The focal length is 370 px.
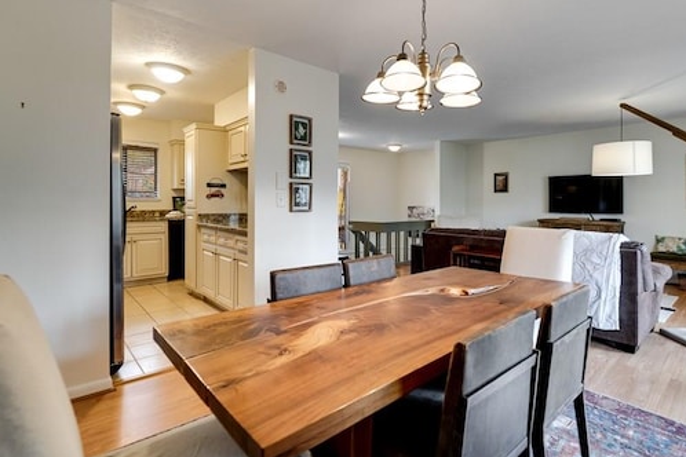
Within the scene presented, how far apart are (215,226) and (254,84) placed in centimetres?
176

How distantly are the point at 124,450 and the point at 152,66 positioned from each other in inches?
127

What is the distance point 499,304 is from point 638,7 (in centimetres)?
215

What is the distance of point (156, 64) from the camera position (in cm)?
335

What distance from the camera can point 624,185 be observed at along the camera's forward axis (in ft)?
17.6

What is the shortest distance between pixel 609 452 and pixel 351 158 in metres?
7.11

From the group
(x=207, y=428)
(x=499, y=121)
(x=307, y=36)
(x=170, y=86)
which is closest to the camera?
(x=207, y=428)

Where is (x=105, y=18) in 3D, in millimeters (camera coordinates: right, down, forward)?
(-1463, -1314, 2376)

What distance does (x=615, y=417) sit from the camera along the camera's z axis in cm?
198

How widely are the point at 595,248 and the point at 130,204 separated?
5.71m

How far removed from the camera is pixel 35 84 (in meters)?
2.22

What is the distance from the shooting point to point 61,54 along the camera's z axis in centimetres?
227

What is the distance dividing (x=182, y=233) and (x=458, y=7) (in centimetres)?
477

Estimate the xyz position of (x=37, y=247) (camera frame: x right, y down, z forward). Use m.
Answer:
(-1.71, 0.09, 2.29)

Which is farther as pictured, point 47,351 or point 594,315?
point 594,315

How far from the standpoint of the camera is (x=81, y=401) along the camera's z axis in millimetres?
2424

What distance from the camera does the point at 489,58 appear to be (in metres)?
3.01

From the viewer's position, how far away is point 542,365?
125 centimetres

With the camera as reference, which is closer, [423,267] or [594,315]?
[594,315]

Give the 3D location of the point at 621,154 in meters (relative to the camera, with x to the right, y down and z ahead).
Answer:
(2.79, -0.74, 3.45)

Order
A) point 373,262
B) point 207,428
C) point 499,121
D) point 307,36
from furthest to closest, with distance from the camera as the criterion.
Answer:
point 499,121 > point 307,36 > point 373,262 > point 207,428

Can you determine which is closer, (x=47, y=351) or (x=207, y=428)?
(x=47, y=351)

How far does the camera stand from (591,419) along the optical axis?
1982 mm
